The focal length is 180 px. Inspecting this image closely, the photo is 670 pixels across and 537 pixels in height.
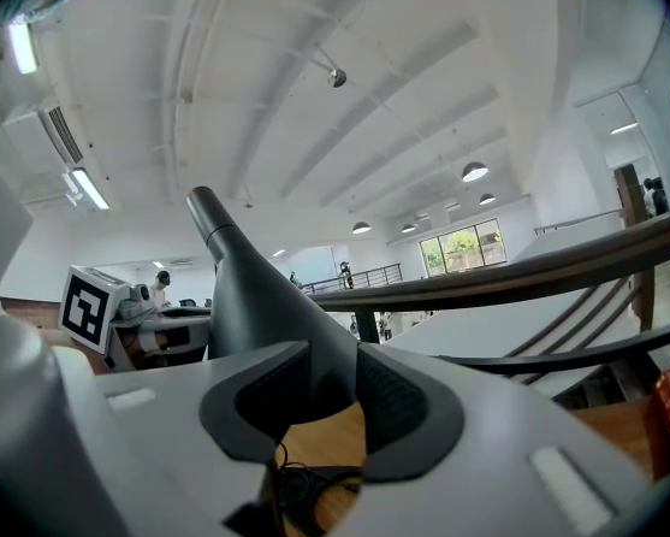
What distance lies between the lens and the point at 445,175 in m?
4.753

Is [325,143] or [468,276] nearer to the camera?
[468,276]

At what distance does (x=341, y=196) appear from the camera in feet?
17.457

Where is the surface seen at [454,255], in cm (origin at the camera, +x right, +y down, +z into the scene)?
(456.7, -42.9, 624.4)

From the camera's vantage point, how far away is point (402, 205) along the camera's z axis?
655.2 cm

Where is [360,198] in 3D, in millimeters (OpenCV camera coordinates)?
(876, -2417, 5931)

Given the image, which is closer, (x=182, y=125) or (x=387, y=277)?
(x=182, y=125)

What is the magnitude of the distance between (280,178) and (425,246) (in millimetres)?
5875

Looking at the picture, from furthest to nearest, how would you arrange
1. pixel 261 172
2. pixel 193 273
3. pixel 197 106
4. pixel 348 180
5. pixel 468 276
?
pixel 193 273 > pixel 348 180 > pixel 261 172 > pixel 197 106 > pixel 468 276

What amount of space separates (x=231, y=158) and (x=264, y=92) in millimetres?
1570

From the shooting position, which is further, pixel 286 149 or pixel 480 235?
pixel 480 235

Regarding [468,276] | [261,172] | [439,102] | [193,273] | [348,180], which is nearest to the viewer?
[468,276]

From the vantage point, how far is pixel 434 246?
6620mm

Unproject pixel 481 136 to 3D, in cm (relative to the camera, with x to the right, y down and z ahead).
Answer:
(368.3, -319.6, 310.7)

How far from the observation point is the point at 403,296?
1.532ft

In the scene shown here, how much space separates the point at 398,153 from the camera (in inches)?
146.62

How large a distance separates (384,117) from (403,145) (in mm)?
1089

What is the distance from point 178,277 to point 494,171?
454.84 inches

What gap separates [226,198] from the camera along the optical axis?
13.688ft

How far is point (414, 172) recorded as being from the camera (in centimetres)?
474.5

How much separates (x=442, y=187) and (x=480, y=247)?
8.611 feet

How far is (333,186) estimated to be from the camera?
5107 mm

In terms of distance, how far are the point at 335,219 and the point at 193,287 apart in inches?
227.95
